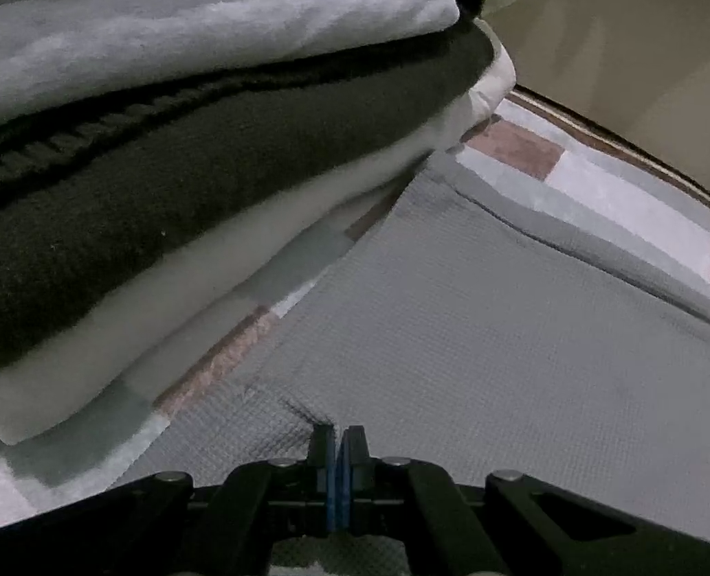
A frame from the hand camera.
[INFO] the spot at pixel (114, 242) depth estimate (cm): 14
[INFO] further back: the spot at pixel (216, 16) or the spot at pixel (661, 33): spot at pixel (661, 33)
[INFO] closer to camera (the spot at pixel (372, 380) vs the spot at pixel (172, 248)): spot at pixel (172, 248)
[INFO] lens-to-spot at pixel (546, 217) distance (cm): 30
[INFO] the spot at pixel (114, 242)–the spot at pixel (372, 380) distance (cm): 12
